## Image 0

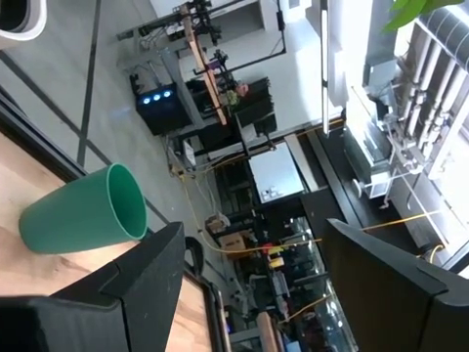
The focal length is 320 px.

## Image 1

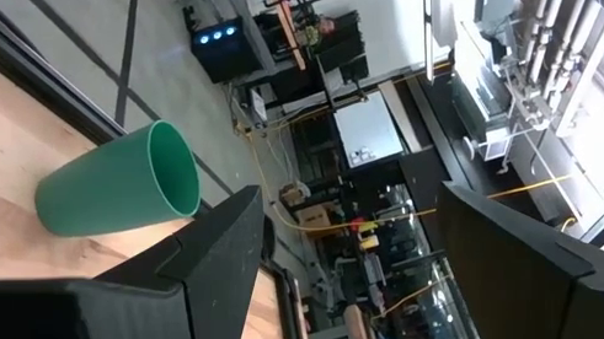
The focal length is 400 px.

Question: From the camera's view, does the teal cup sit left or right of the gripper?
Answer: left

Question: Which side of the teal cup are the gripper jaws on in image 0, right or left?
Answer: right

